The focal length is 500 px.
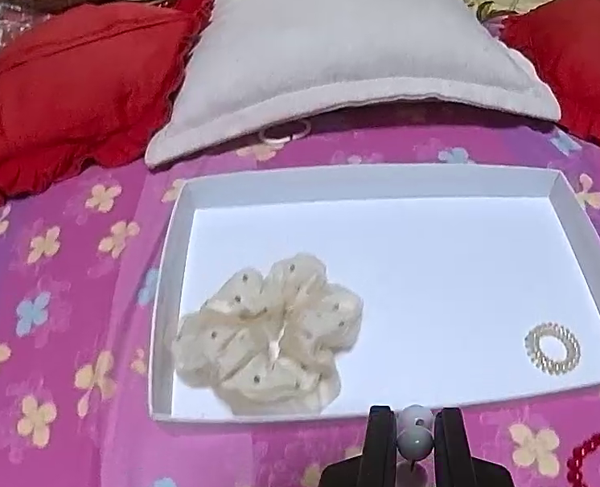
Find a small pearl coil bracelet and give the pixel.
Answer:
(552, 348)

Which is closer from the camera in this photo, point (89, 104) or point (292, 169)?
point (292, 169)

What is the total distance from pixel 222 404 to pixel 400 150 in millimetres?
296

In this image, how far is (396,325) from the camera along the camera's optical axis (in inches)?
13.53

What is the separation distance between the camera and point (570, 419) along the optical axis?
0.285m

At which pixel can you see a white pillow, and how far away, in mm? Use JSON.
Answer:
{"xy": [354, 47], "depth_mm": 453}

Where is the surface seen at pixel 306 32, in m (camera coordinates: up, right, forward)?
(0.208, -0.002, 0.461)

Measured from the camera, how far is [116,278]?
1.274 ft

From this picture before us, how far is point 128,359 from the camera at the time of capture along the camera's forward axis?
1.093ft

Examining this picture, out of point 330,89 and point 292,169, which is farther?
point 330,89

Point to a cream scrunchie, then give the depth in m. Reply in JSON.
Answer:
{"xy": [267, 332], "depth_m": 0.310}

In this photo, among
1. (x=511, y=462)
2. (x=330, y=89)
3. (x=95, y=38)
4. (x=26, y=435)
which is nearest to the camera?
(x=511, y=462)

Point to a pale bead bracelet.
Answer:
[416, 442]

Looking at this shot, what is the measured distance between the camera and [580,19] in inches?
21.23

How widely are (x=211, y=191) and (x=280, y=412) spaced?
0.203 meters

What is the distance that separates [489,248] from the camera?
15.19 inches

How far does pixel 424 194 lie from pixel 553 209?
12.4 cm

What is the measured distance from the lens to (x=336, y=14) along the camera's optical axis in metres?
0.468

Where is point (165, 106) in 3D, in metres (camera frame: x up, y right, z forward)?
(0.139, -0.141, 0.480)

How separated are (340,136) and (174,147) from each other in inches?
6.42

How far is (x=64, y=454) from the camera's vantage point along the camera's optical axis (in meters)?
0.293
